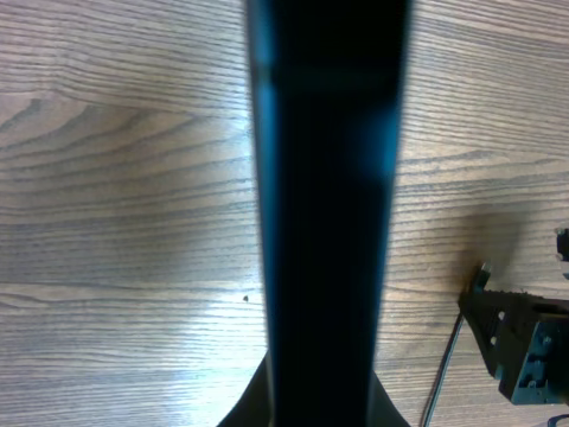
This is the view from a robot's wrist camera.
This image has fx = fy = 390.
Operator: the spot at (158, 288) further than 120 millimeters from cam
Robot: Yes.
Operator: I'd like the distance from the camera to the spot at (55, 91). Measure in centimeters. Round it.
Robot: 25 centimeters.
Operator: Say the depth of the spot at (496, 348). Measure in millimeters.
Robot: 265 millimeters.
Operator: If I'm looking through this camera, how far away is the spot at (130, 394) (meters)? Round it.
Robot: 0.30 meters.
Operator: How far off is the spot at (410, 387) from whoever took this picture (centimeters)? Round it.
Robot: 35 centimeters.
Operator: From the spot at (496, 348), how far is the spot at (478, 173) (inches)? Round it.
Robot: 6 inches.
